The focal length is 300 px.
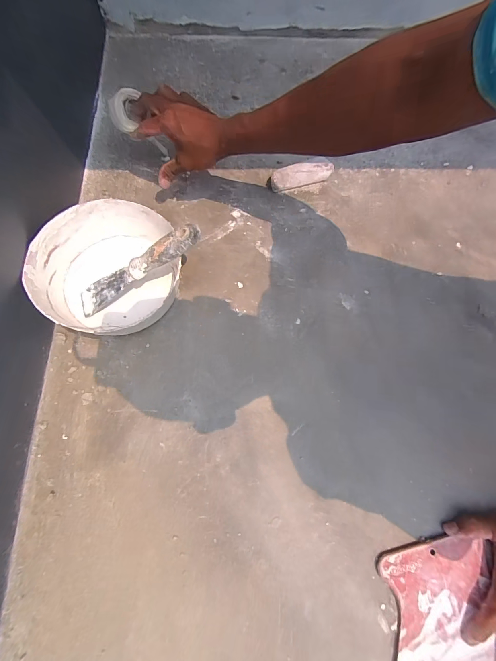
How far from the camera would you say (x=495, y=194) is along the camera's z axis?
545 millimetres

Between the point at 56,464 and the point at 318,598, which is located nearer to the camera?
the point at 318,598

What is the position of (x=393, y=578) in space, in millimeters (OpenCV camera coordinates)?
(162, 275, 337)

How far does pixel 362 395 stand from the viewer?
40.9 centimetres

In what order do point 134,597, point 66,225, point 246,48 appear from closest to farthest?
point 134,597
point 66,225
point 246,48

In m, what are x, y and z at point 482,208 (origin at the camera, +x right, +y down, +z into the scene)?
(0.408, -0.213, 0.529)

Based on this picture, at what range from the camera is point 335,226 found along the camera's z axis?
0.505 m

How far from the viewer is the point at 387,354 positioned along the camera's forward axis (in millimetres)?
432

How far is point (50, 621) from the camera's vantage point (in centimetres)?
31.2

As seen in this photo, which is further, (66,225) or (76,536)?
(66,225)

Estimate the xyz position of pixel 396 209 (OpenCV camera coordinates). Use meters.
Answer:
(0.252, -0.207, 0.516)

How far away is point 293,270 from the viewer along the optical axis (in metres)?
0.472

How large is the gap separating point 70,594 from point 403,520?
379mm

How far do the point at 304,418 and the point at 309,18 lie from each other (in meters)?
0.763

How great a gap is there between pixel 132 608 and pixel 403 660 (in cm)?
28.5

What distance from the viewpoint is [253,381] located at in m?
0.414

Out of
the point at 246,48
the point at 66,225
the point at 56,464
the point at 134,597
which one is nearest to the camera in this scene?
the point at 134,597

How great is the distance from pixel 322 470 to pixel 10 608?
36.3cm

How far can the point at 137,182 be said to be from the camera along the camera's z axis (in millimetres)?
520

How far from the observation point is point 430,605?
329mm

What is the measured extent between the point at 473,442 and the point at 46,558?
0.531m

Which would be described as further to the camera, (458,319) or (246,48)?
(246,48)

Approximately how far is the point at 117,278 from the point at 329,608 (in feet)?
1.531
